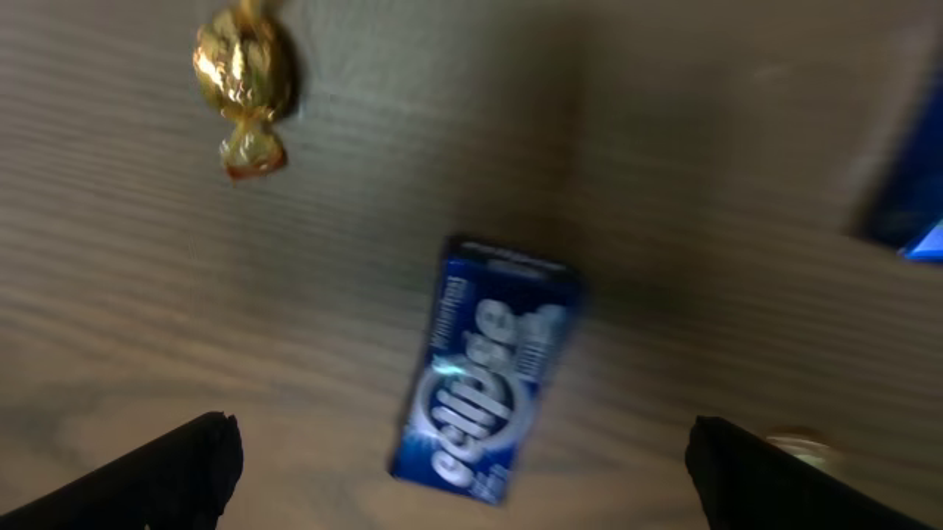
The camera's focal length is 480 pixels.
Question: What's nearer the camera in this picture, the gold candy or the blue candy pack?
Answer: The gold candy

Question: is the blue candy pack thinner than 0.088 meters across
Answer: Yes

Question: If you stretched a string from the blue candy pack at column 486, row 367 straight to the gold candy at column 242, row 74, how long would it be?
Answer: 0.101 meters

